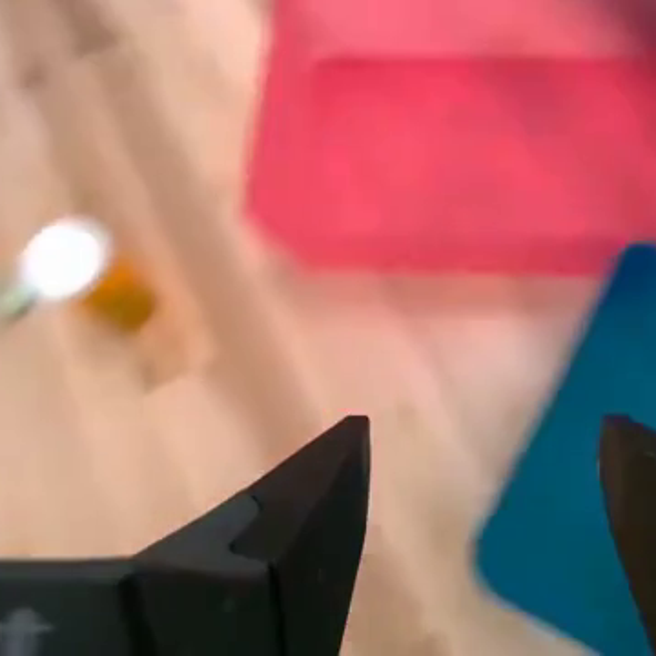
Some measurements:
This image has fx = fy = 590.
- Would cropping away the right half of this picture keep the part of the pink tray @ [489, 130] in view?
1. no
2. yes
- 1
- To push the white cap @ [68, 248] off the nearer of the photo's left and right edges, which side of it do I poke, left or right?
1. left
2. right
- 2
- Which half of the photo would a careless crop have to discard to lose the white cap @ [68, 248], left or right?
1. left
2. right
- 1
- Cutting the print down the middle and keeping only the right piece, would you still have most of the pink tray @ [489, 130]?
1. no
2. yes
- 2
